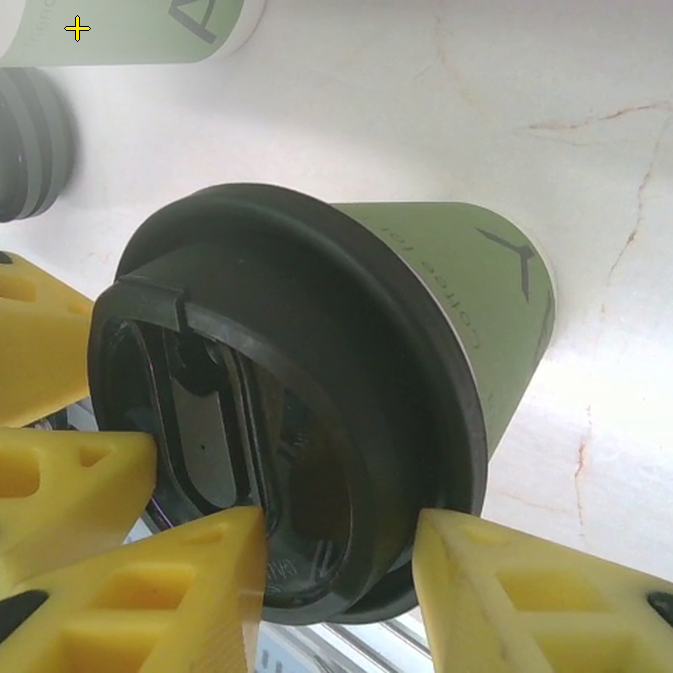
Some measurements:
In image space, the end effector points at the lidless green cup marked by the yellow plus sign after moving up.
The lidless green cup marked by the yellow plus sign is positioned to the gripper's left.
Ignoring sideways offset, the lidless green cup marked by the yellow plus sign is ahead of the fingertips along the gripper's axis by 10.4 centimeters.
